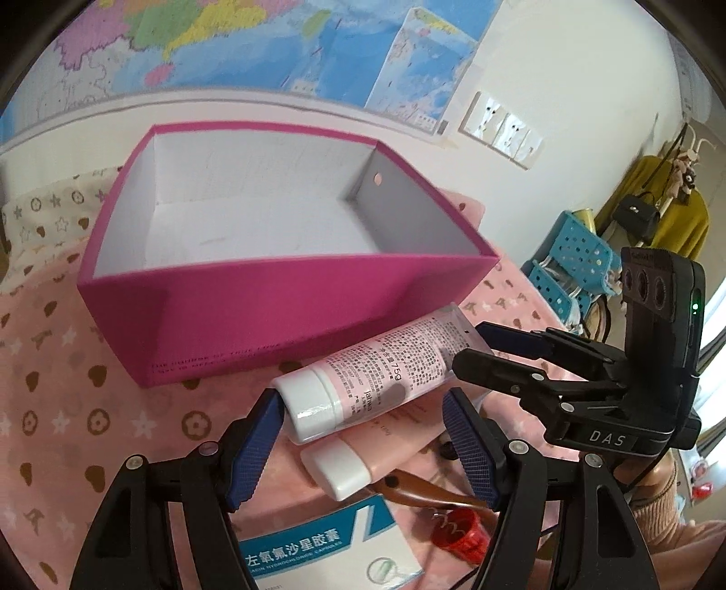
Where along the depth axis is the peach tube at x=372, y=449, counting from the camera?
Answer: Roughly 6.0 in.
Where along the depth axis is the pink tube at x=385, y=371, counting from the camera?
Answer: Roughly 5.2 in.
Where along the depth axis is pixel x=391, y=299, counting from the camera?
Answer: Roughly 7.6 in.
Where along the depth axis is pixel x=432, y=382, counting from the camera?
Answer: Roughly 5.8 in.
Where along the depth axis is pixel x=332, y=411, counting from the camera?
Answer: Roughly 4.4 in.
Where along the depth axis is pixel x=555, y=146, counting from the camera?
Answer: Roughly 17.8 in.
